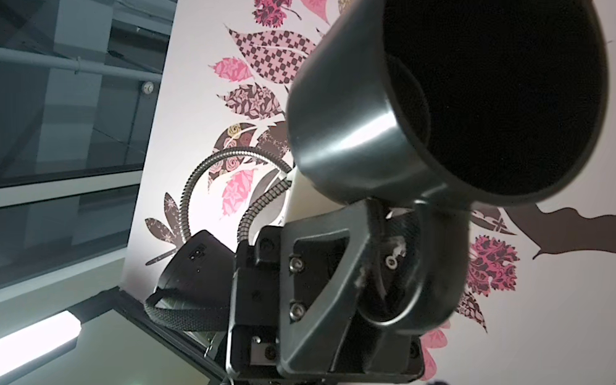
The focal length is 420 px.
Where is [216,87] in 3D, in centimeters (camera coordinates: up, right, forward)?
(18.5, -17.1, 76.1)

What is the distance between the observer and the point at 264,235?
8.69 inches

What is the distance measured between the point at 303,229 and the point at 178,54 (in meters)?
0.689

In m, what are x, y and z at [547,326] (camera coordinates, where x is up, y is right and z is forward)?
(-0.176, 0.341, 0.605)

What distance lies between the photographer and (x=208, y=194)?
0.800 meters

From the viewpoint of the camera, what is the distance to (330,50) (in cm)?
13.2

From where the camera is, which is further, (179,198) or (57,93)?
(57,93)

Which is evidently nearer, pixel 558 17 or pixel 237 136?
pixel 558 17

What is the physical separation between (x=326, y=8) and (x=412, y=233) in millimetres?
608

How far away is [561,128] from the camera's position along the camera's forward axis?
13.4 centimetres

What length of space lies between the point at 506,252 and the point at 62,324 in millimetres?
766

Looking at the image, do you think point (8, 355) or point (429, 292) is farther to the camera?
point (8, 355)

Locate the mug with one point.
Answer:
(452, 53)

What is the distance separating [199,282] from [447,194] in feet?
0.681

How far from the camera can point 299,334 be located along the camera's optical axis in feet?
0.596

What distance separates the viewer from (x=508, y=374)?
2.087 ft

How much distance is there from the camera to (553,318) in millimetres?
600

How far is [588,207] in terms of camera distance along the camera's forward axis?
563mm
